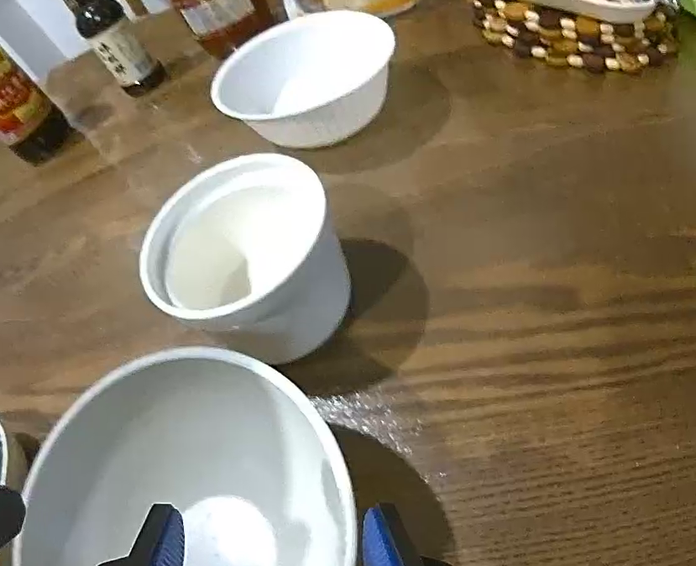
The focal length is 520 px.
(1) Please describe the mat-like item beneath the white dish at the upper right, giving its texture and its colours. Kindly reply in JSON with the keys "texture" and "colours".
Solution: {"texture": "beaded", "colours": ["dark brown", "golden brown", "cream"]}
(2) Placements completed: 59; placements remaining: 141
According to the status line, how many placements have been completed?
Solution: 59 placements
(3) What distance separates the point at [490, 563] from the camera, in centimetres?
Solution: 16.5 centimetres
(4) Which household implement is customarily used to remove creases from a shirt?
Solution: A clothes iron
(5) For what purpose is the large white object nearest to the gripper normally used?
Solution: It is a bowl, normally used for holding, mixing or serving food.
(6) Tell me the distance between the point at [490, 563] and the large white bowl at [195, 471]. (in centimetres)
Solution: 12.4 centimetres
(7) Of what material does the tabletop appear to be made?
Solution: The tabletop appears to be made of wood.
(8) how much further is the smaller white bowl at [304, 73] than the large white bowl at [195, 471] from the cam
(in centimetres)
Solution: 14.8 centimetres
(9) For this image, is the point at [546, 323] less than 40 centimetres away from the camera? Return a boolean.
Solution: True
